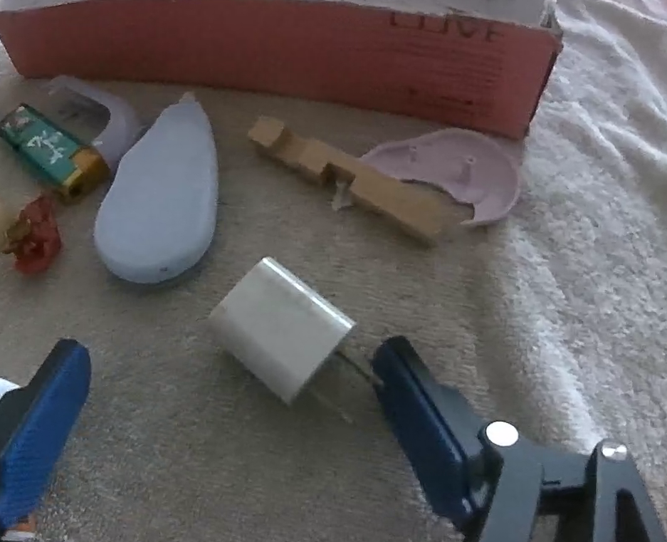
I need to know which is nearer the camera, the surface at (169, 537) or the surface at (419, 17). Format: JSON
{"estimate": "surface at (169, 537)"}
I need to know which is nearer the camera, the surface at (238, 118) or the surface at (589, 86). Format: JSON
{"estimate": "surface at (238, 118)"}
I need to know which is nearer the camera, the surface at (352, 461) or the surface at (403, 133). Format: JSON
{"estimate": "surface at (352, 461)"}
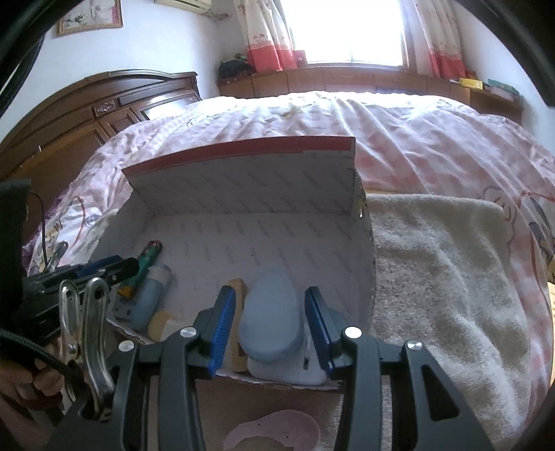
I need to know which is nearer the camera, the surface at (390, 210) or the surface at (240, 92). Format: JSON
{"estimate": "surface at (390, 210)"}
I need to know which is nearer the camera, the surface at (390, 178) or the surface at (309, 108). Format: JSON
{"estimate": "surface at (390, 178)"}
I need to know which is nearer the camera, the surface at (382, 208) or the surface at (182, 237). Format: JSON
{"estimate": "surface at (382, 208)"}
